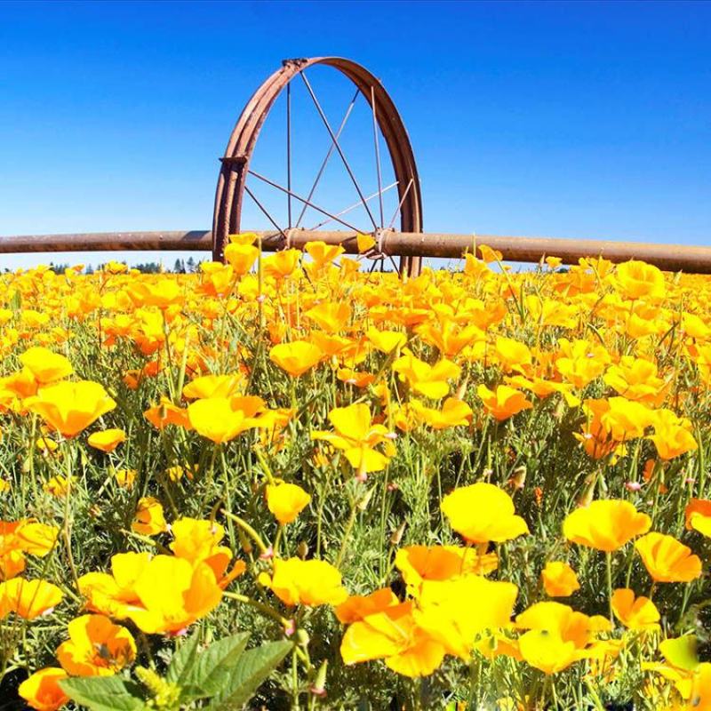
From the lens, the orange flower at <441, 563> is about 70.9 cm away.
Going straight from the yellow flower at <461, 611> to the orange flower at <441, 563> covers 7.3 cm.
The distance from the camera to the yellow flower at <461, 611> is 63.8 cm.
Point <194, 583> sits 66.8 cm from the camera.
